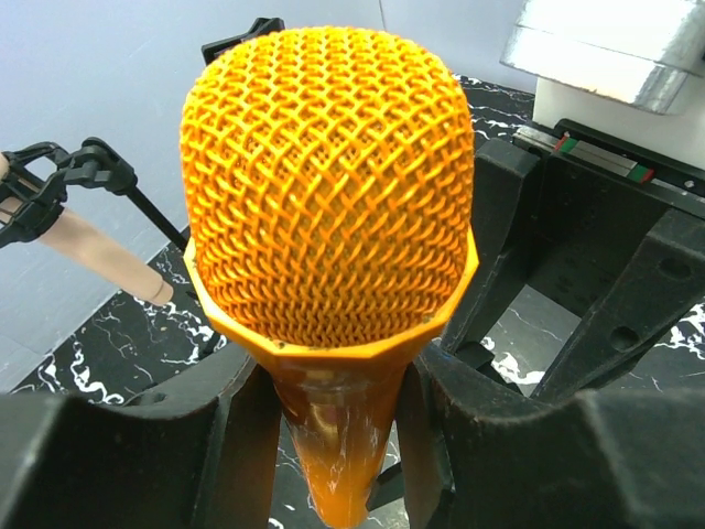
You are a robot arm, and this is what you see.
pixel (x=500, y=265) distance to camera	0.17m
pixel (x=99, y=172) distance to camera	0.27m
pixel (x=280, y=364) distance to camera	0.07m
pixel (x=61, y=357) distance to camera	0.60m
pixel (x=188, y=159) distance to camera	0.06m
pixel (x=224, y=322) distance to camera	0.07m
